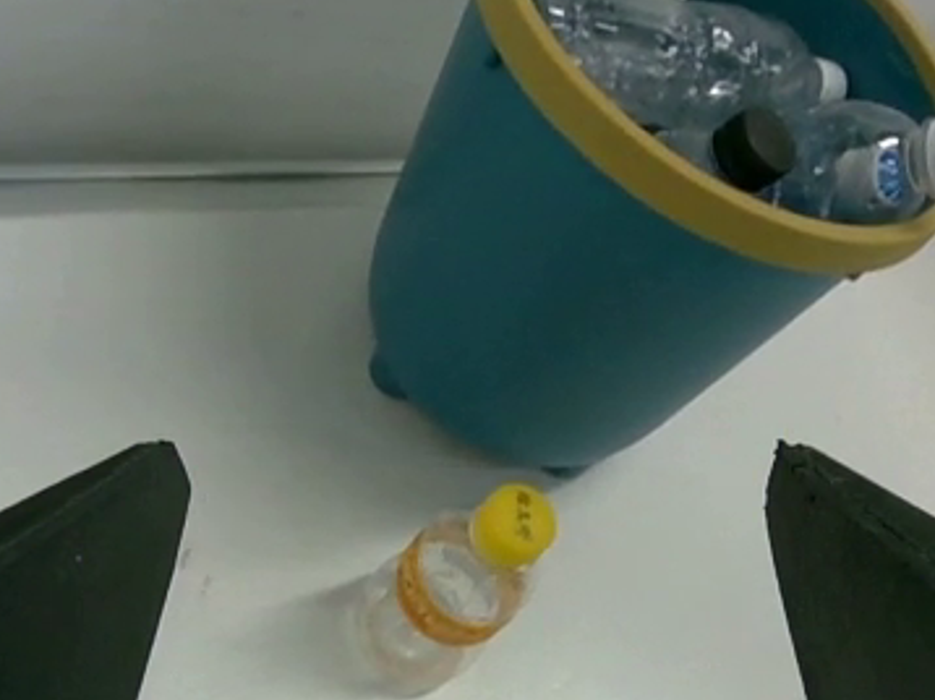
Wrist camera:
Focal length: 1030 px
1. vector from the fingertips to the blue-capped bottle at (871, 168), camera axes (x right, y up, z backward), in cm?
15.0, 8.7, -25.8
